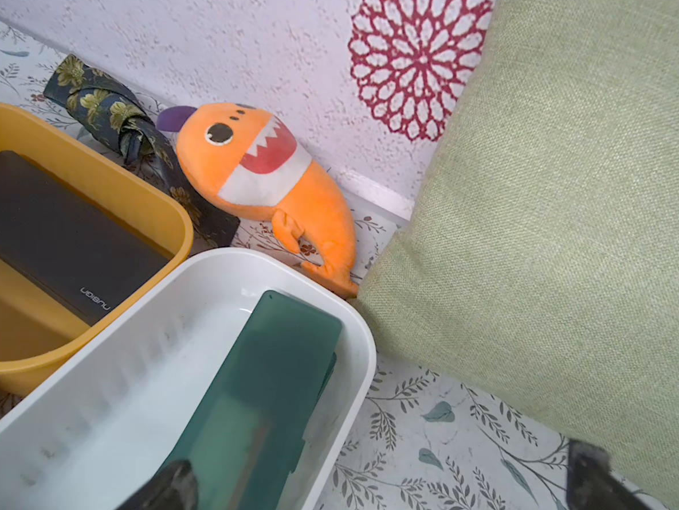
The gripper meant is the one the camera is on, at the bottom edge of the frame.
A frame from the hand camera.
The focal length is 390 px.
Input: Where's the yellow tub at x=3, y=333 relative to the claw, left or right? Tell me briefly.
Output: The yellow tub? left.
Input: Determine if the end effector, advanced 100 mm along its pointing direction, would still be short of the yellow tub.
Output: yes
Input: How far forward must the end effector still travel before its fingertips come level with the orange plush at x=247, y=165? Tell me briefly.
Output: 295 mm ahead.
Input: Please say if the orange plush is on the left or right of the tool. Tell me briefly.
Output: My answer: left.
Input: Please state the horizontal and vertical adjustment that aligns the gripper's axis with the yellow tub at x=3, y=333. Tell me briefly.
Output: Move 278 mm left and 78 mm down.
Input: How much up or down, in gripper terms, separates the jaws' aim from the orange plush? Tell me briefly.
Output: Roughly 5 mm up.
